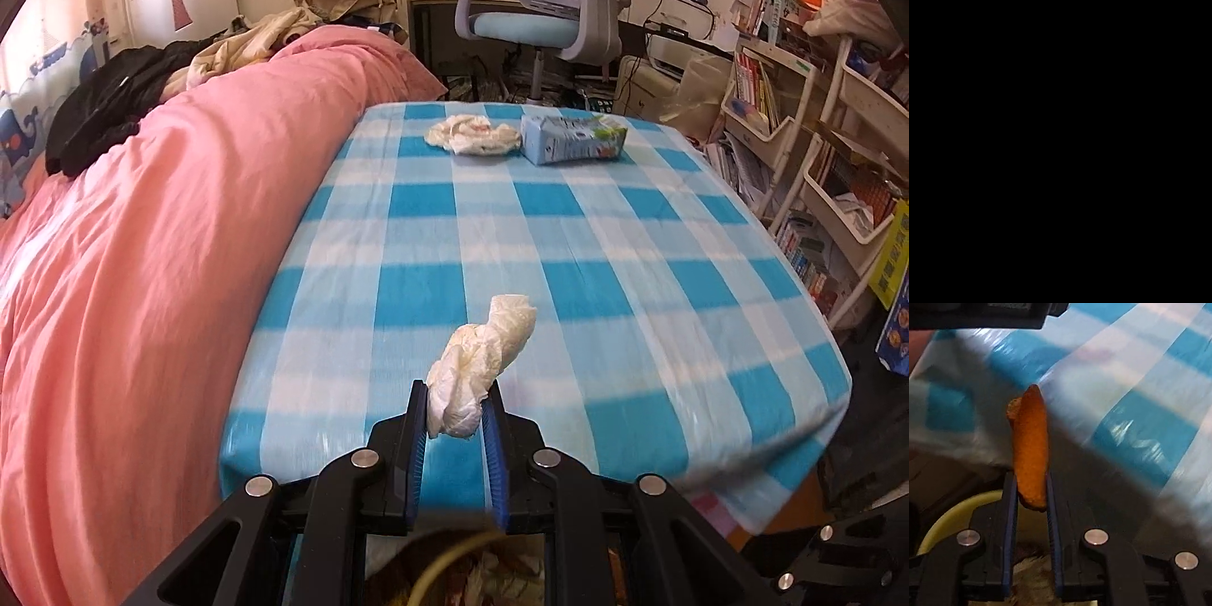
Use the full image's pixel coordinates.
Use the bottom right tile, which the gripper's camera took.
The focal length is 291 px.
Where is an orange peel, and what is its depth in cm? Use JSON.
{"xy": [1030, 447], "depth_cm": 12.7}
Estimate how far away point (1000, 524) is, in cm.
8.8
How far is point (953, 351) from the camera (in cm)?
29.5
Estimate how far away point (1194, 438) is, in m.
0.165
